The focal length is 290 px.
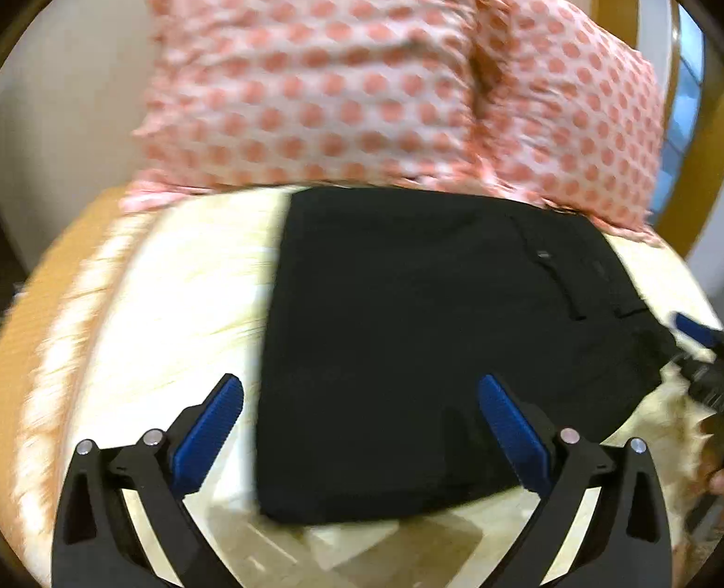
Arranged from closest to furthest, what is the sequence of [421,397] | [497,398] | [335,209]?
1. [497,398]
2. [421,397]
3. [335,209]

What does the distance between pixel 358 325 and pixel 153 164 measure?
408mm

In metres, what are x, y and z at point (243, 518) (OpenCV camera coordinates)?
(-0.059, 0.112, 0.102)

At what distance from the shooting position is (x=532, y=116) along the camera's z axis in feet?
0.941

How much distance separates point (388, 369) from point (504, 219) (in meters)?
0.188

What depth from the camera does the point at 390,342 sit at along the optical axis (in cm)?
15.3

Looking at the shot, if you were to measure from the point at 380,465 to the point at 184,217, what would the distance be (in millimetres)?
310

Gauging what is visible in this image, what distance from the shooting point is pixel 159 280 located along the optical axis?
0.206 m

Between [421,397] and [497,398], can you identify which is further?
[421,397]

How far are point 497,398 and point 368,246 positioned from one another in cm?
13.4

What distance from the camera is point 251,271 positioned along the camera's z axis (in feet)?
0.707

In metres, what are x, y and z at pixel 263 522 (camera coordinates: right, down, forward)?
(-0.049, 0.112, 0.102)

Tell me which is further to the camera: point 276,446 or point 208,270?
point 208,270

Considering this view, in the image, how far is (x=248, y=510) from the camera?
106 millimetres

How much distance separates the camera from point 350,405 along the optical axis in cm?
12.7

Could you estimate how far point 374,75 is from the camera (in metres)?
0.249

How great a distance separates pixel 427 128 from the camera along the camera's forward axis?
28.9 cm
